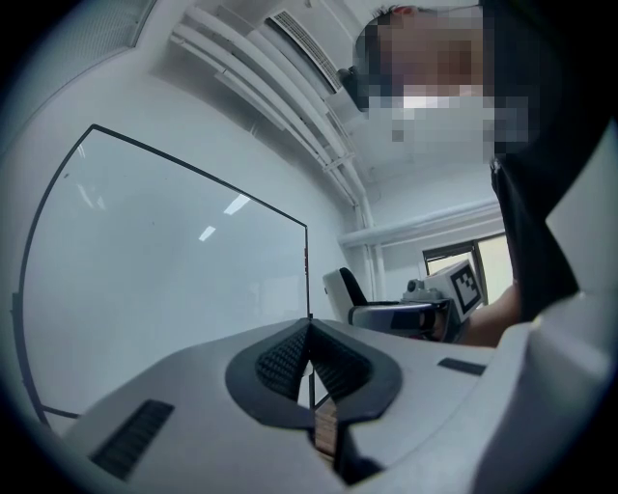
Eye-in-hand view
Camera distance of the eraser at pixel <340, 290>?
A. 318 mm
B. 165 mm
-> B
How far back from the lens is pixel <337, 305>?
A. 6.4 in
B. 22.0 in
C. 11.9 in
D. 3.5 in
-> A
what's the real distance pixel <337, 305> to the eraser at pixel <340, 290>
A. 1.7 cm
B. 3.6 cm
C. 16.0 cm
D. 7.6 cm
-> A
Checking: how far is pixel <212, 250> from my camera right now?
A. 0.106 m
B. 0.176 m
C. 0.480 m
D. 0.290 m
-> C
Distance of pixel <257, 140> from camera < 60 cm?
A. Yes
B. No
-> B
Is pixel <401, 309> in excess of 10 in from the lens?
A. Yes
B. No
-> B
